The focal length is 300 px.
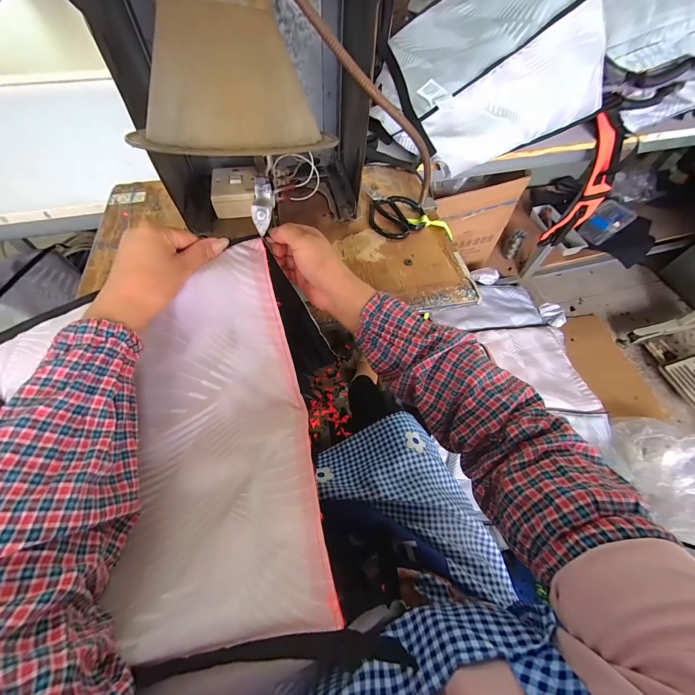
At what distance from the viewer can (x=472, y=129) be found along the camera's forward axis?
2.269ft

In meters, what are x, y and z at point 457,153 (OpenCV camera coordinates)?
(0.254, -0.449, 0.685)

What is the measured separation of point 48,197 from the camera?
1065 mm

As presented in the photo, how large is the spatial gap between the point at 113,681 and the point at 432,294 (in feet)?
1.602

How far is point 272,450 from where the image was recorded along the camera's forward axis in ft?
0.889

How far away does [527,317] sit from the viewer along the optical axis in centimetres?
115.4

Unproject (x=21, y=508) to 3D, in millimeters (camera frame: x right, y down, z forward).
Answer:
(-198, 98, 180)

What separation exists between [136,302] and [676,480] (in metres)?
1.600

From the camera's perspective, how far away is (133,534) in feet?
0.822

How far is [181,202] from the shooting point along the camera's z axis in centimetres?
47.5

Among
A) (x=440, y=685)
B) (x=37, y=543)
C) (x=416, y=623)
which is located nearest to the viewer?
(x=37, y=543)

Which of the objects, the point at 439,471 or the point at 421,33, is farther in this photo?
the point at 421,33

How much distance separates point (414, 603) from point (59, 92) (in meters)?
1.777

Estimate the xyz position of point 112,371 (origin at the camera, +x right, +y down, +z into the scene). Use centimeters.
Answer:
(-19.2, 2.0, 24.1)

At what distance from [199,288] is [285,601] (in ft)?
0.943

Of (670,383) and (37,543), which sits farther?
(670,383)

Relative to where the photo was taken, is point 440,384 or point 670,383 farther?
point 670,383

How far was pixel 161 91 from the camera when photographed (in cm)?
27.5

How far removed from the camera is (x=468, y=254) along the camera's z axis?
1249 mm

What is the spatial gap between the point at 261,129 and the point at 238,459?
1.013 ft

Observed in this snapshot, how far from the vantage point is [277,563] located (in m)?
0.196

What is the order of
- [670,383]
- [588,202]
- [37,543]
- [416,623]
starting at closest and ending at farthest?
[37,543] < [416,623] < [588,202] < [670,383]

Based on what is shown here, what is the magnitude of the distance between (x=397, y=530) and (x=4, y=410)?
45.1cm
